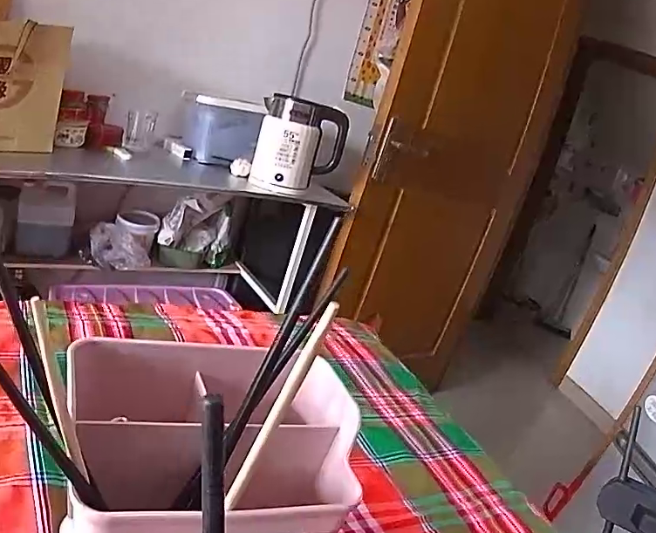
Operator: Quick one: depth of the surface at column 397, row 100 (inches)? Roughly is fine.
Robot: 54 inches
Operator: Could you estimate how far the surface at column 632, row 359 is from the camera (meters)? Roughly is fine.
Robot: 2.56 meters
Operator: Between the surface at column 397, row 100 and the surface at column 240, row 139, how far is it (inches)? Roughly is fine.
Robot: 17 inches
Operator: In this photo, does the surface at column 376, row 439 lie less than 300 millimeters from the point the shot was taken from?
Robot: No
